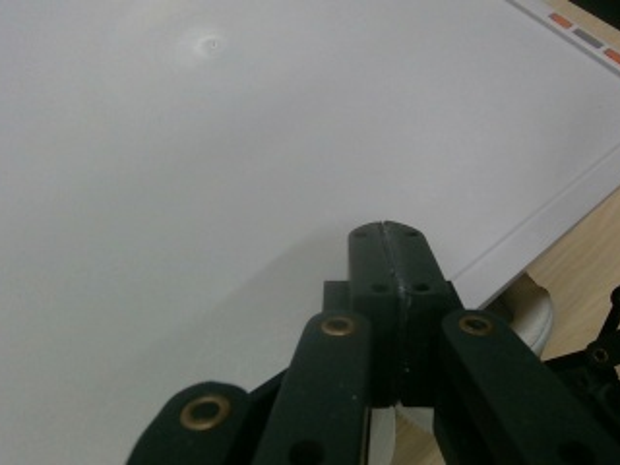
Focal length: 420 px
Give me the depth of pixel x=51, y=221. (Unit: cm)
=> 12.7 cm
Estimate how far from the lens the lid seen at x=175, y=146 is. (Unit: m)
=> 0.140 m
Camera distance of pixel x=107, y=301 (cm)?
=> 11.5 cm
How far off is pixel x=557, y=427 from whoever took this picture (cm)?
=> 4.6 cm
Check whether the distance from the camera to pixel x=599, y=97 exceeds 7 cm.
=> Yes
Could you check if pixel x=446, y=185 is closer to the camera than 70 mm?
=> No
